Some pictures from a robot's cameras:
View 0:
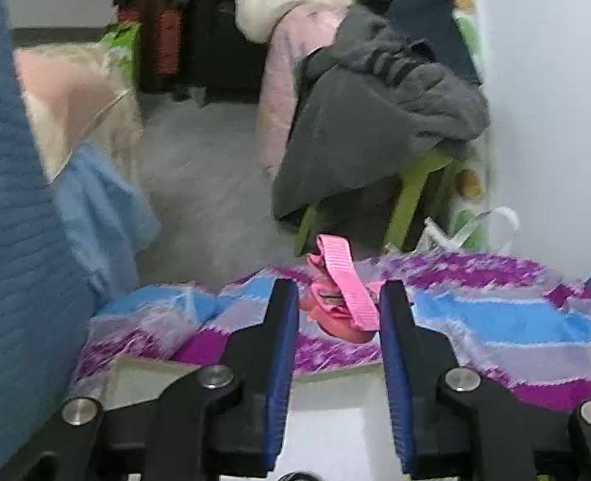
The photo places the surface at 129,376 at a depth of 374 mm.
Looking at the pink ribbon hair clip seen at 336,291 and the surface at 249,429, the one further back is the pink ribbon hair clip seen at 336,291.
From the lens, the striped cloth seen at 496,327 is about 559 mm away.
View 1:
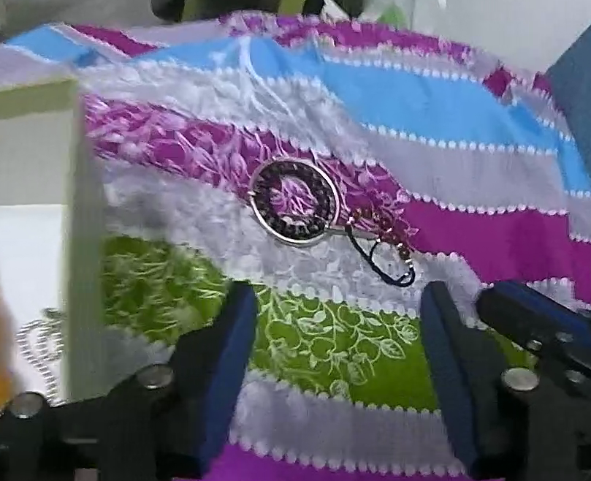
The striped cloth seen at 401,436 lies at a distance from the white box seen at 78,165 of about 220 mm.
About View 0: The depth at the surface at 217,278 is 1097 mm.
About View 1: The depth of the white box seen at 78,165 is 159 mm.
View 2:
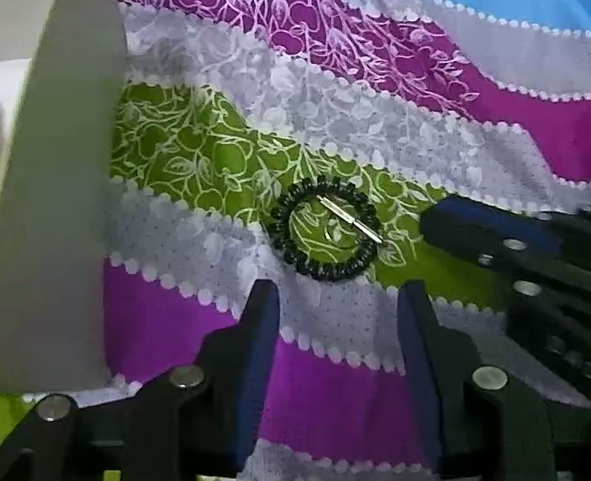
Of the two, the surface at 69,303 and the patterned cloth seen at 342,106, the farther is the patterned cloth seen at 342,106.
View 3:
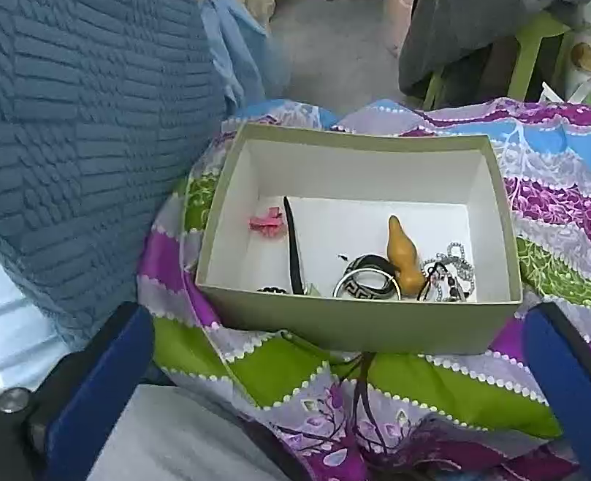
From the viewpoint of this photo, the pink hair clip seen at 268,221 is 470 mm away.
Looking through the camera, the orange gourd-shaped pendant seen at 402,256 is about 426 mm away.
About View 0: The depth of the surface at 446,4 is 985 mm.
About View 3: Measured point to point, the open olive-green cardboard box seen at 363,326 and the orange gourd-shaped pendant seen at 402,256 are 112 mm apart.
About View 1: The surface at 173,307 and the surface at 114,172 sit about 91 mm from each other.
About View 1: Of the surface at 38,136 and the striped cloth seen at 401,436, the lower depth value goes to the surface at 38,136.
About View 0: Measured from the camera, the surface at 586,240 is 710 mm away.
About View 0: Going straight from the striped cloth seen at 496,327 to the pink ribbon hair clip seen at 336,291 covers 504 mm.
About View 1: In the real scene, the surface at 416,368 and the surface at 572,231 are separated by 208 mm, point to point.
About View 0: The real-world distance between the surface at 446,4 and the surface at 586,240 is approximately 688 mm.
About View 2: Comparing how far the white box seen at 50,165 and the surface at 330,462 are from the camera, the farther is the surface at 330,462.
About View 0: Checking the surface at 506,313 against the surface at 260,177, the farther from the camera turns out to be the surface at 260,177.
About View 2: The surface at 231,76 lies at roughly 221 mm from the camera.
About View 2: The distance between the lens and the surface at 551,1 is 265 mm.
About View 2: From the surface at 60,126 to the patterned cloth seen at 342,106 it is 157 mm.
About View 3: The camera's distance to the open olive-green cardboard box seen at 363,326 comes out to 341 mm.
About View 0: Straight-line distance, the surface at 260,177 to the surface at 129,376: 1079 mm.
